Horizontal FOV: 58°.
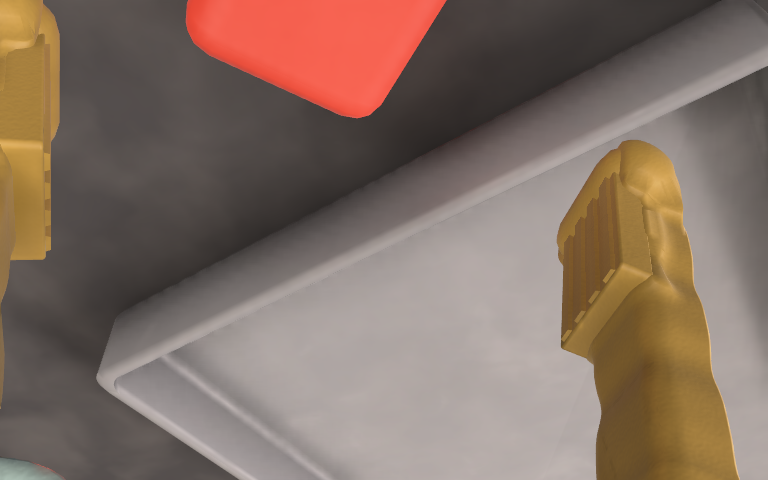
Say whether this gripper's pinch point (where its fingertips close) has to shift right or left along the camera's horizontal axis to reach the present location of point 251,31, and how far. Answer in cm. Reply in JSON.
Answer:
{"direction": "left", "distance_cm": 2.6}

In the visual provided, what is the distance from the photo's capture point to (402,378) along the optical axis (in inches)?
14.14

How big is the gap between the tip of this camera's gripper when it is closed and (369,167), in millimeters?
146

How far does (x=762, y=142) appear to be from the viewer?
0.27 metres

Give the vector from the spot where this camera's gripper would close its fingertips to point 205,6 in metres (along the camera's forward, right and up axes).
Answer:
(0.040, -0.037, 0.038)

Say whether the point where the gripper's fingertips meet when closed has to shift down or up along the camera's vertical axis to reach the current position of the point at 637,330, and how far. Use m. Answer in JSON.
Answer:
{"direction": "down", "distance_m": 0.035}

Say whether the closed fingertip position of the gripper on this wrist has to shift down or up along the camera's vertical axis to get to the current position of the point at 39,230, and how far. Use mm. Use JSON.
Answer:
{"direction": "down", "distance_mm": 20}

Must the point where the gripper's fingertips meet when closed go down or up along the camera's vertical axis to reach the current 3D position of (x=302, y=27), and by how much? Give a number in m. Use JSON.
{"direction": "up", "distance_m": 0.034}

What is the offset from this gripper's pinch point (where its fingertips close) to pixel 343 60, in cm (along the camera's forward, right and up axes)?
(5.0, -0.3, 2.7)

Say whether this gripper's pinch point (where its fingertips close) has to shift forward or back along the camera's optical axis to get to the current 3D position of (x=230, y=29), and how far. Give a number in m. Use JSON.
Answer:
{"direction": "forward", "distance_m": 0.042}

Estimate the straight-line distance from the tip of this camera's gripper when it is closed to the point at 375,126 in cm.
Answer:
13.5

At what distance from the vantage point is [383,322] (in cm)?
33.0

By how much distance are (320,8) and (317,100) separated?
0.091 feet

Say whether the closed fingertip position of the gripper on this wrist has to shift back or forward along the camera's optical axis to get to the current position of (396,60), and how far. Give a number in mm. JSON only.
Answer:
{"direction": "forward", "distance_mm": 52}

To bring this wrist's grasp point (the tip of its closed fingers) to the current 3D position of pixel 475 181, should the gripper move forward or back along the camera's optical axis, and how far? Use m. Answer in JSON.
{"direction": "forward", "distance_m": 0.109}

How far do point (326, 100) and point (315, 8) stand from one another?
0.03 meters

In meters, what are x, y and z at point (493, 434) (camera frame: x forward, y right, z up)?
(0.398, 0.063, -0.113)

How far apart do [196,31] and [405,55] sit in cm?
5.5

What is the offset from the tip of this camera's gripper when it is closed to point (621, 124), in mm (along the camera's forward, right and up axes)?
(91, 86, 17)

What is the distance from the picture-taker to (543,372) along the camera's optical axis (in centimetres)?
36.1
